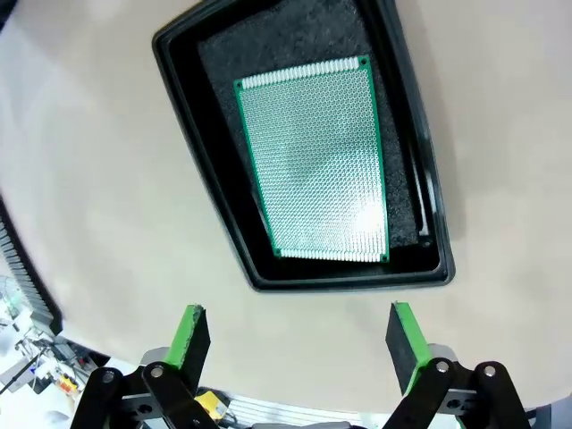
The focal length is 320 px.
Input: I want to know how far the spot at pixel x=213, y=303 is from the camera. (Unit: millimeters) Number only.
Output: 310
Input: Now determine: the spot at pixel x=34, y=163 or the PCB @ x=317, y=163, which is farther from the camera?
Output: spot at pixel x=34, y=163
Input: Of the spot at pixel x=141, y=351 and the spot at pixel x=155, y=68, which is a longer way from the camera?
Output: spot at pixel x=141, y=351
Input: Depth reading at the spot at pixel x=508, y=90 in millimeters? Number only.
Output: 137
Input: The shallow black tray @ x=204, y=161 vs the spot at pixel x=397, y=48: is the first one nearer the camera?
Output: No
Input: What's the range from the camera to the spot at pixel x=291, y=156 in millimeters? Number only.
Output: 192
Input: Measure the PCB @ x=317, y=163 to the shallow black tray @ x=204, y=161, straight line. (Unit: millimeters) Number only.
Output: 69
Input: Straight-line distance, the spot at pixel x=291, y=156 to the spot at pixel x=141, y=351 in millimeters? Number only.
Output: 433
